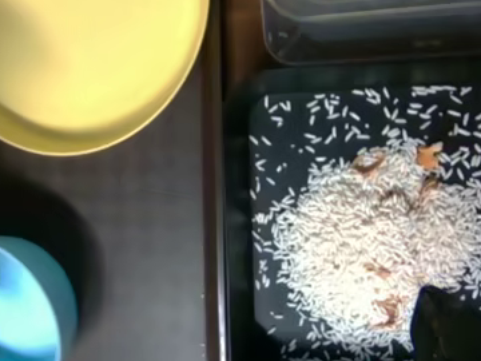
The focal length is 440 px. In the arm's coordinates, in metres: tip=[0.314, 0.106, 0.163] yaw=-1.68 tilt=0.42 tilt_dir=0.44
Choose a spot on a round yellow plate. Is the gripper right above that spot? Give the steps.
Round yellow plate: pixel (67, 10)
Going straight down, the gripper lands at: (256, 207)
Offset right in the picture ≈ -0.122 m
Offset up in the picture ≈ 0.123 m
Picture right, in the arm's axes = (cos(yaw), sin(yaw)) = (cos(-1.68), sin(-1.68)) = (-0.109, -0.994)
Picture up, in the arm's axes = (-sin(yaw), cos(yaw)) = (0.994, -0.109)
Move = offset right × picture right + offset up × picture up = -0.122 × (-0.109, -0.994) + 0.123 × (0.994, -0.109) = (0.136, 0.108) m
Goal = tip + move = (0.314, 0.106) + (0.136, 0.108) = (0.450, 0.214) m
Distance to move = √(0.136² + 0.108²) = 0.174 m
Lined up (within 0.02 m)? 0.174 ≥ 0.02, so no
